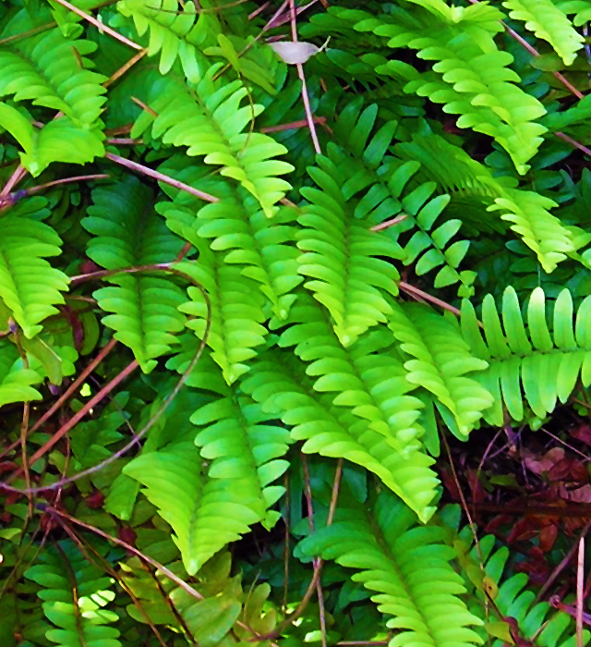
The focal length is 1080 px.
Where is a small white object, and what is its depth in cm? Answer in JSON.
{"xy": [295, 51], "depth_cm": 82.1}
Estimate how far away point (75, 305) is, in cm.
80.6
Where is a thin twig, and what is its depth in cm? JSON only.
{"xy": [161, 177], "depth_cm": 78.5}
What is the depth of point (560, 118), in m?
0.818
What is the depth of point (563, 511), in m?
0.860
